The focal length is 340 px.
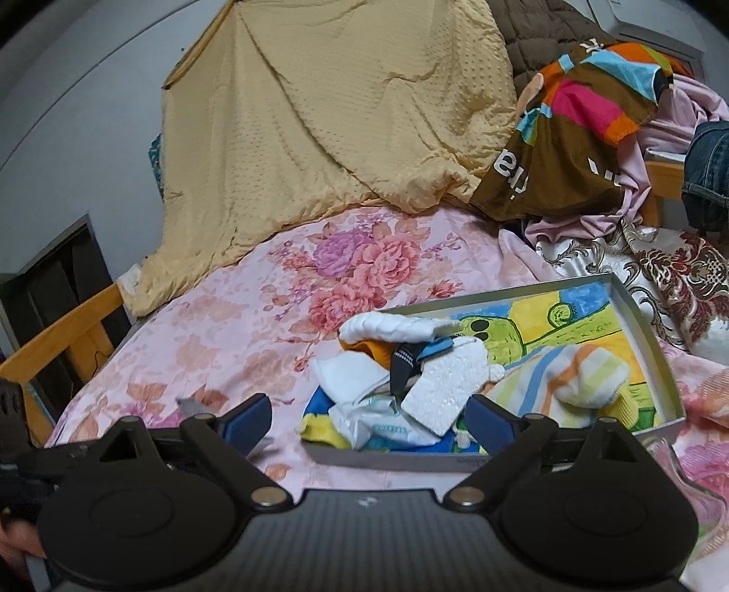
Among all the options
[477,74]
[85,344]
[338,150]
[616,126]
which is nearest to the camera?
[616,126]

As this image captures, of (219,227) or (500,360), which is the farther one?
(219,227)

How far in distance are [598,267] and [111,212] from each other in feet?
5.632

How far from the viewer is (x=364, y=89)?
2.776ft

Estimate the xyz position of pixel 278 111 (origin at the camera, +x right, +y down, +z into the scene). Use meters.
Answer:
(-0.270, -0.617, 0.860)

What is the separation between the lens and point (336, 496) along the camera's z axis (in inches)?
2.18

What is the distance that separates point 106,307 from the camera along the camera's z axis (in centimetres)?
60.4

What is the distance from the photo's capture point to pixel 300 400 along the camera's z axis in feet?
1.356

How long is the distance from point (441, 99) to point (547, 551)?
0.975 meters

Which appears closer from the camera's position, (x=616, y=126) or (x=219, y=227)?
(x=616, y=126)

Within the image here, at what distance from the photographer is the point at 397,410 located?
30.2cm

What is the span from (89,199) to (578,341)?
1.839 m

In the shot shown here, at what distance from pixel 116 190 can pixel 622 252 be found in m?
1.712

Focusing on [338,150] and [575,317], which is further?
[338,150]

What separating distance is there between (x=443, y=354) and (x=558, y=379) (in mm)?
110

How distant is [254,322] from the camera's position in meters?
0.586

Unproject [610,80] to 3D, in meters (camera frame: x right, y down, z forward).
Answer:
(0.410, -0.399, 0.351)

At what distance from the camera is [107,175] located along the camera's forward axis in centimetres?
108.1

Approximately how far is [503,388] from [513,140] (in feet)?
1.782

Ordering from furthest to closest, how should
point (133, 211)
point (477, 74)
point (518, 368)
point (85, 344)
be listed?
point (133, 211) → point (477, 74) → point (85, 344) → point (518, 368)

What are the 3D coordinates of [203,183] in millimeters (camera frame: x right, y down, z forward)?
(-535, -432, 944)

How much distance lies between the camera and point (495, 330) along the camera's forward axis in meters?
0.397

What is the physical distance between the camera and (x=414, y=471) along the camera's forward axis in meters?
0.267
